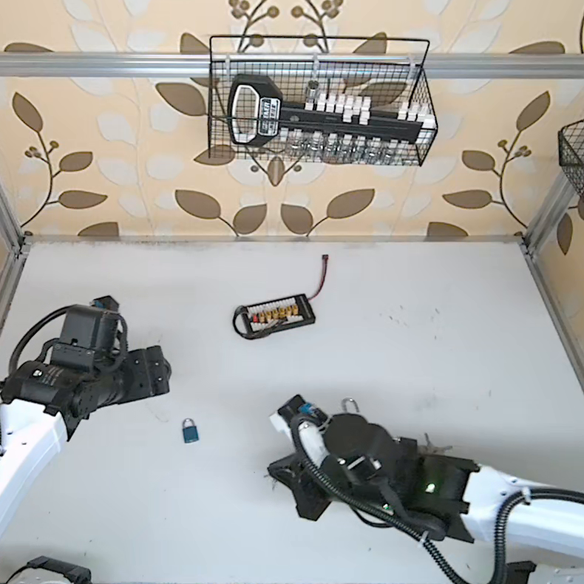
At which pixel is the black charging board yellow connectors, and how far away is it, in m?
(256, 320), 1.069 m
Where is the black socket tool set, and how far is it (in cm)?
(320, 127), 88.0 cm
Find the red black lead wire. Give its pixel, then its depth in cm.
(325, 258), 119.0 cm
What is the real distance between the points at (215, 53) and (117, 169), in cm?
33.2
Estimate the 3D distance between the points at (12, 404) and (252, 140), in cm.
57.2
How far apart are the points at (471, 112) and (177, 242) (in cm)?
65.6
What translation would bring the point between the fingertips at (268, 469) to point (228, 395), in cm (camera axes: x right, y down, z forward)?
-5.6, -11.2, -2.7
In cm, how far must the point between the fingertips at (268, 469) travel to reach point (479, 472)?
30.3
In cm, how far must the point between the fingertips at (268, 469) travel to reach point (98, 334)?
32.4
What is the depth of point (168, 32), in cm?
91.2
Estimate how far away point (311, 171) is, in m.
1.139
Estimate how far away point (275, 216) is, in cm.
123.0
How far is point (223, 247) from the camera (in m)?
1.227
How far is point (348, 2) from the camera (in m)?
0.868
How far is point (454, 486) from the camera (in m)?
0.572
